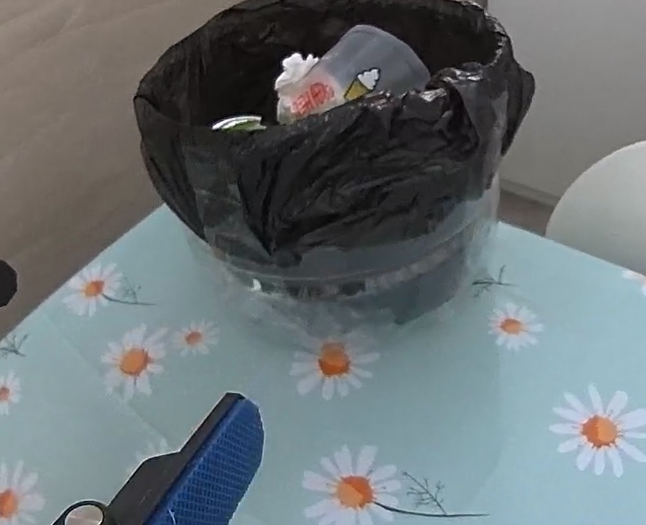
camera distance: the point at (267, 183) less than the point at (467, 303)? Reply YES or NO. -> YES
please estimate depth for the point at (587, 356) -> approximately 35.9 cm
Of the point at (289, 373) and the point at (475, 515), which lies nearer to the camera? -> the point at (475, 515)
